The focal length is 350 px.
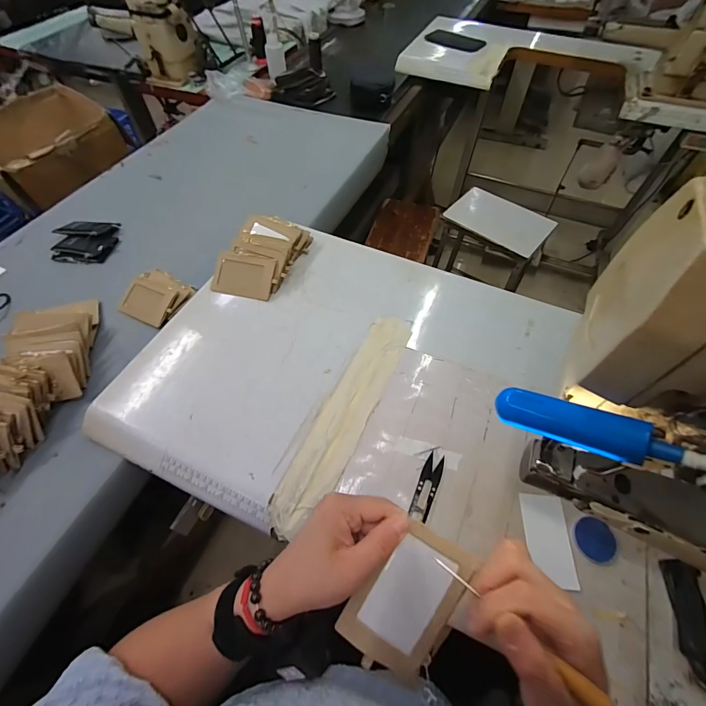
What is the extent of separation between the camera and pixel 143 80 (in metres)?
1.306

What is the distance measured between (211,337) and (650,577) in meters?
0.655

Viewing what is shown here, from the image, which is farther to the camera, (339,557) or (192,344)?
(192,344)

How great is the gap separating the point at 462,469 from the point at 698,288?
1.235ft

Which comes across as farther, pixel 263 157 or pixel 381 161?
pixel 381 161

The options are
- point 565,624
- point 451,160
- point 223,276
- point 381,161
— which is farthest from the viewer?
point 451,160

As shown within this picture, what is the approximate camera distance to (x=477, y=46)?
47.94 inches

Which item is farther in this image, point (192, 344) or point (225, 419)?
point (192, 344)

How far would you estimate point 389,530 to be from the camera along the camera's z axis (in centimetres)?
27.5

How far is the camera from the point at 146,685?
279mm

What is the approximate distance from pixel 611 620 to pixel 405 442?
0.943 feet

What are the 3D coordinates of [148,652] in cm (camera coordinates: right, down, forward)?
(-17.3, 25.3, 29.8)

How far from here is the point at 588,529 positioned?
42.2 centimetres

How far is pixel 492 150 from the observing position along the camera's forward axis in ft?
6.953

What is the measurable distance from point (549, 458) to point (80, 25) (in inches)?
88.55

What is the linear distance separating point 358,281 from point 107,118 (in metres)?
1.194

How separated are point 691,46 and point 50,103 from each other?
2.028 m

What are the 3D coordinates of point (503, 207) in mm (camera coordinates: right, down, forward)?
(483, -465, 1131)

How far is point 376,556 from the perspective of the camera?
25.8 centimetres

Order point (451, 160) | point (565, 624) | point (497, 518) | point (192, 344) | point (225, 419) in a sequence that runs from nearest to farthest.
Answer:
point (565, 624), point (497, 518), point (225, 419), point (192, 344), point (451, 160)

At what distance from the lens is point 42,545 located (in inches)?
17.51

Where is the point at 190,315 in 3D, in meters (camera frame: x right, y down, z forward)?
(-0.275, -0.064, 0.600)

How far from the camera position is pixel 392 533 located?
274mm
